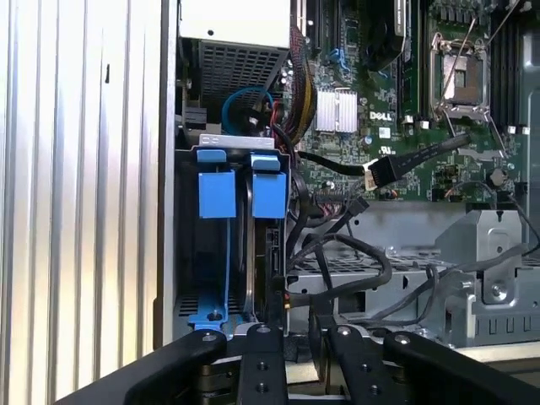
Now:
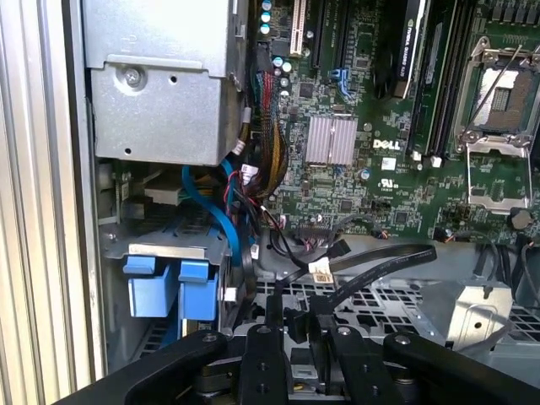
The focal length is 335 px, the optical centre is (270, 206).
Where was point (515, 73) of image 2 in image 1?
[466, 59]
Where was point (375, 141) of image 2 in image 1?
[371, 113]
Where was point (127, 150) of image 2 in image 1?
[210, 32]
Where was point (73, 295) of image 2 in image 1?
[146, 180]
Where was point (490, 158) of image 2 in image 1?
[462, 126]
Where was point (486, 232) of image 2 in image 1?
[473, 192]
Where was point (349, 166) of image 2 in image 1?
[353, 135]
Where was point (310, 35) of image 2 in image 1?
[310, 22]
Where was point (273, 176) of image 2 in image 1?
[304, 118]
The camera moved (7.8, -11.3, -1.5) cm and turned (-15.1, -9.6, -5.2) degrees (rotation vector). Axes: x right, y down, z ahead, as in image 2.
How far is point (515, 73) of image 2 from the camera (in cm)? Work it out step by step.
In image 1: (466, 59)
Lens distortion: small
Without the rotation = (466, 59) rotated by (15.1, 9.6, 5.2) degrees = (621, -67)
Shift in y = -67 − 73 = -140 px
Pixels from centre = -67 − 206 = -273 px
Depth = (focal length × move down − pixels from centre × move ahead) ÷ shift = (335 × (-11.3) − (-273) × (-1.5)) ÷ (-140) = (-3785.5 − 409.5) ÷ (-140) = -4195 ÷ (-140) = 30.0 cm
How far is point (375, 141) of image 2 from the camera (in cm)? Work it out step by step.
In image 1: (371, 113)
Lens distortion: small
Without the rotation = (371, 113) rotated by (15.1, 9.6, 5.2) degrees = (468, 11)
Shift in y = 11 − 141 = -130 px
Pixels from centre = 11 − 206 = -195 px
Depth = (focal length × move down − pixels from centre × move ahead) ÷ shift = (335 × (-11.3) − (-195) × (-1.5)) ÷ (-130) = (-3785.5 − 292.5) ÷ (-130) = -4078 ÷ (-130) = 31.4 cm
